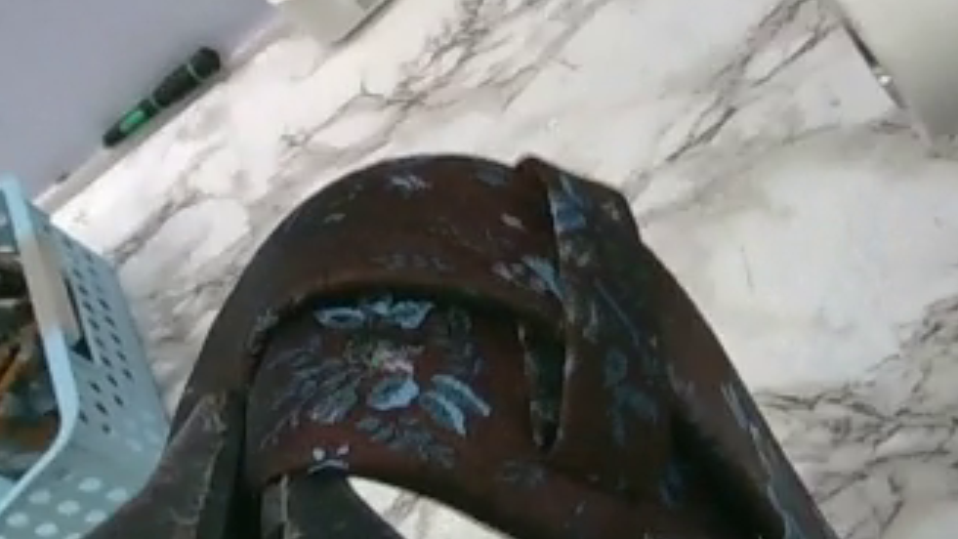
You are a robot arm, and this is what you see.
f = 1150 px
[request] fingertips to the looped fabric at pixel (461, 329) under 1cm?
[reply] no
